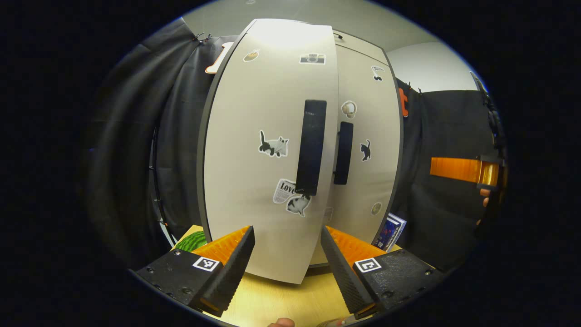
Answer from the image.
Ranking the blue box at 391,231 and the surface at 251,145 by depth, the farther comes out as the blue box at 391,231.
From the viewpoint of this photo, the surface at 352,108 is 27 cm away.
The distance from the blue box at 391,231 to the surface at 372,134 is 40 cm.
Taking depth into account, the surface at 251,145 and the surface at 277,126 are 6 cm apart.
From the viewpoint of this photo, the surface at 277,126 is 22 cm away.
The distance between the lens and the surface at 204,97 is 54 cm.
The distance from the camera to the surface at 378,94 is 27 cm.
